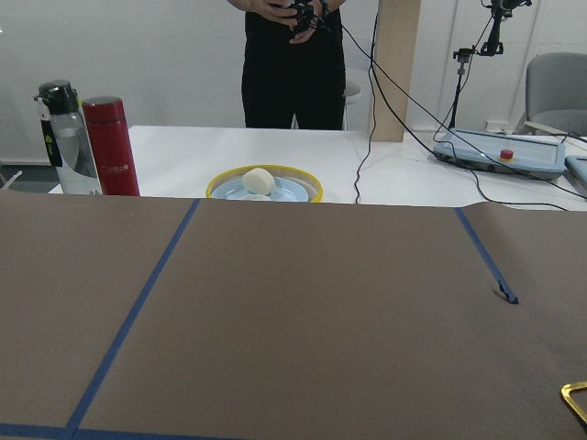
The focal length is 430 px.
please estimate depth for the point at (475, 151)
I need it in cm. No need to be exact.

Close to 106 cm.

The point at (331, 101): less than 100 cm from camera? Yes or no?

no

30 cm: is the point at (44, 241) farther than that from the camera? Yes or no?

yes

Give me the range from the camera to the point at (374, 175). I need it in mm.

Around 1019 mm.

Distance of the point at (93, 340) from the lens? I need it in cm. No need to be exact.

Roughly 41 cm.

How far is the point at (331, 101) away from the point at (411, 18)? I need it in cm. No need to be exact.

Straight line: 56 cm.

